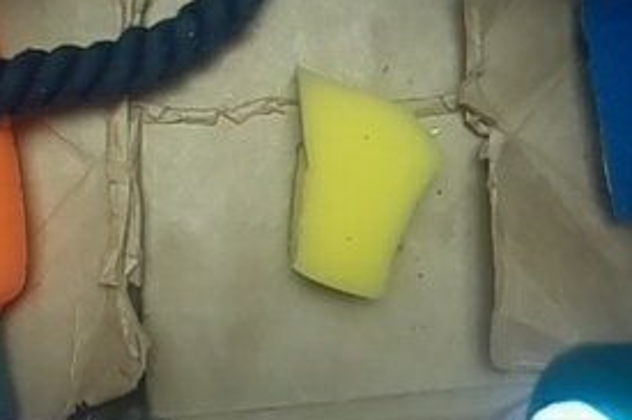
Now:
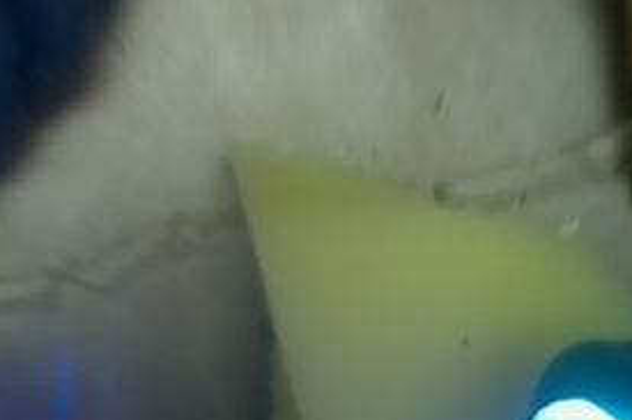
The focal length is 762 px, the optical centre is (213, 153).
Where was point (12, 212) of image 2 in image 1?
[205, 83]
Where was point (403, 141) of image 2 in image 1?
[367, 81]
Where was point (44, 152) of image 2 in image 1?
[221, 62]
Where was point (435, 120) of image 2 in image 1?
[382, 75]
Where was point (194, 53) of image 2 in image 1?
[287, 32]
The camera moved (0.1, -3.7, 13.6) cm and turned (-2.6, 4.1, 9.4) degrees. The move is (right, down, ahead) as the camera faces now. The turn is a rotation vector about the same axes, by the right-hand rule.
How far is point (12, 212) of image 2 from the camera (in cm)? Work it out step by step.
Match in image 1: (205, 83)
Lens distortion: small
Without the rotation = (205, 83) rotated by (2.6, -4.1, -9.4) degrees = (136, 55)
Parallax in y = 55 - 212 = -157 px
Pixels from centre = 55 - 153 = -98 px
Depth = (focal length * move down - pixels from centre * move ahead) / parallax = (762 * (-3.7) - (-98) * 13.6) / (-157) = (-2819.4 - (-1332.8)) / (-157) = -1486.6 / (-157) = 9.5 cm
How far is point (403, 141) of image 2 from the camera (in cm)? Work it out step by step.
Match in image 1: (367, 81)
Lens distortion: small
Without the rotation = (367, 81) rotated by (2.6, -4.1, -9.4) degrees = (295, 27)
Parallax in y = 27 - 141 = -114 px
Pixels from centre = 27 - 153 = -126 px
Depth = (focal length * move down - pixels from centre * move ahead) / parallax = (762 * (-3.7) - (-126) * 13.6) / (-114) = (-2819.4 - (-1713.6)) / (-114) = -1105.8 / (-114) = 9.7 cm
